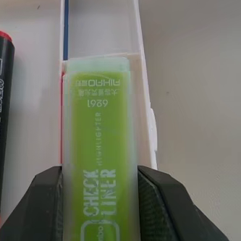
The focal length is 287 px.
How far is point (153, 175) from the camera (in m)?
0.085
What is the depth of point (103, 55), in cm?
13.1
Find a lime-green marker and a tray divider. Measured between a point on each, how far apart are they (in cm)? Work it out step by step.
Lime-green marker: at (97, 160), depth ≈ 9.0 cm
Tray divider: at (62, 22), depth ≈ 13.0 cm
Gap across the image ≈ 6.4 cm
Depth gap = 13.0 − 9.0 = 4.0 cm
Total distance = √(gap across the image² + depth gap²) = √(6.4² + 4.0²) = 7.5 cm
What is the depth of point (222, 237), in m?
0.062
